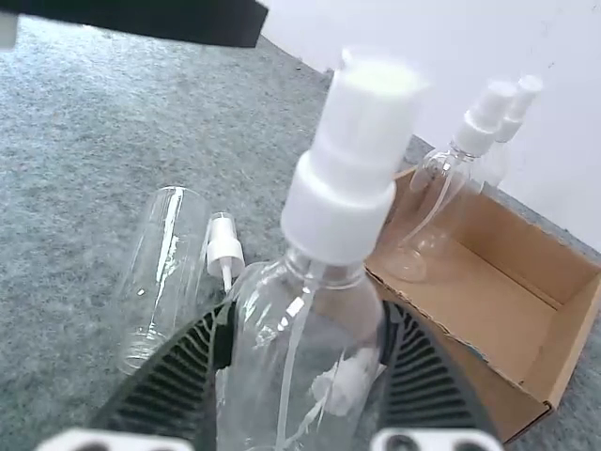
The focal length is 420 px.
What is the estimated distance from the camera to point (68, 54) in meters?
0.447

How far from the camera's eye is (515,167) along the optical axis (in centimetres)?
49.9

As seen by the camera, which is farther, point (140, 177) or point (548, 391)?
point (140, 177)

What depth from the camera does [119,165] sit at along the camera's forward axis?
1.121 feet

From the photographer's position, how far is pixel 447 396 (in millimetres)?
85

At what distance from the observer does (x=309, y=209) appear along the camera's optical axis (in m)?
0.093

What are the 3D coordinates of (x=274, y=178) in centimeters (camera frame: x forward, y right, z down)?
(39.3, -3.2, -4.5)

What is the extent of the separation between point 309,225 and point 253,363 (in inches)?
1.82

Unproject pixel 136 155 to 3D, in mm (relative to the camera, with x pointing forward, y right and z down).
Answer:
(357, -145, -60)

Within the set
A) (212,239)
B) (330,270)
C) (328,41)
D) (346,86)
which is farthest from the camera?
(328,41)

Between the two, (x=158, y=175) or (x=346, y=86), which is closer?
(x=346, y=86)

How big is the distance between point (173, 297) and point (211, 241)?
5.2 centimetres

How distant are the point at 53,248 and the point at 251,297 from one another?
0.203 meters

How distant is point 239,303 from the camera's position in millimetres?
122

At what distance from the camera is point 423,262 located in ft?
1.168

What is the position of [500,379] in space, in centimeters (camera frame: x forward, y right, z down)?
(21.5, 9.7, 7.7)

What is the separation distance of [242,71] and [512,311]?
1.359ft

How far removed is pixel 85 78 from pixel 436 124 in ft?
1.322

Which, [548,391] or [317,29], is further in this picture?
[317,29]

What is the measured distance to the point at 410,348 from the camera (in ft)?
0.337

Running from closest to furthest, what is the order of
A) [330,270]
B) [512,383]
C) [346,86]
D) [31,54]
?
[346,86] < [330,270] < [512,383] < [31,54]

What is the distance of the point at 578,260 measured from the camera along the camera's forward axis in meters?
0.337

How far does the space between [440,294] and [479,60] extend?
291mm
